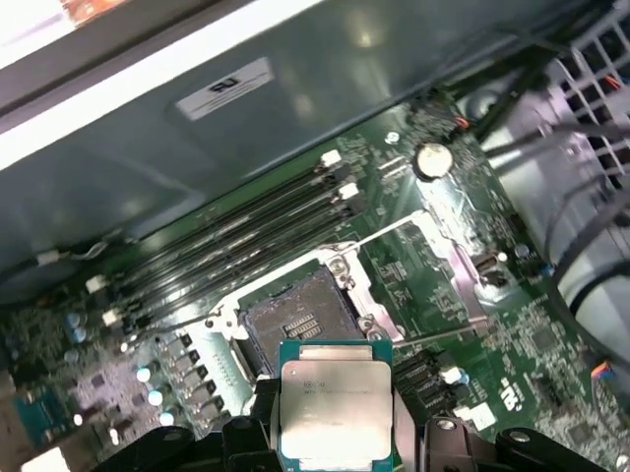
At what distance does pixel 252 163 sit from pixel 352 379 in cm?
12.1

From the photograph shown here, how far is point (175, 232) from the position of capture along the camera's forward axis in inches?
9.06

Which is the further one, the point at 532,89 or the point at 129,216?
the point at 532,89

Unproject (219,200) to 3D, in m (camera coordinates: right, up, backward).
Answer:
(-0.056, 0.024, -0.232)

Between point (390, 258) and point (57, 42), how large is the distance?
0.612ft

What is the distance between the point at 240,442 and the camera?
0.101 m

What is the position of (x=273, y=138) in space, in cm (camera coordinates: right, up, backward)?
(-1.9, 4.9, -18.6)

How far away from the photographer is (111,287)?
219 mm

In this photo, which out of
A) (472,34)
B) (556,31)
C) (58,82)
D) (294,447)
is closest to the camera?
(58,82)

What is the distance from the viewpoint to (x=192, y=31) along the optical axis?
0.080m

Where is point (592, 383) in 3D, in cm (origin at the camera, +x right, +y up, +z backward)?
(16.3, -8.4, -22.6)

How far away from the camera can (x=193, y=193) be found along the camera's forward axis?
0.205m

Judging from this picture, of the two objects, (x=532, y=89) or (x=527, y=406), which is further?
(x=532, y=89)

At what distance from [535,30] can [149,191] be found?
0.221 m

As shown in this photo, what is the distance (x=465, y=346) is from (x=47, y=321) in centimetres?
24.7

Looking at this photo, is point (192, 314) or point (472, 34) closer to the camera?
point (472, 34)

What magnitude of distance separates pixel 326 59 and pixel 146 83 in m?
0.073

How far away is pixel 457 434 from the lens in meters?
0.105

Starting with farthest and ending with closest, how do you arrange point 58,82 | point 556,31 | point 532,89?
point 532,89
point 556,31
point 58,82

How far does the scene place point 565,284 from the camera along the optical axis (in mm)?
240

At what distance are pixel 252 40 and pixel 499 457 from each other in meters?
0.121

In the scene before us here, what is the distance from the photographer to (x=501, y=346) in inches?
8.93

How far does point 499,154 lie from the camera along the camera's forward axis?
0.800ft
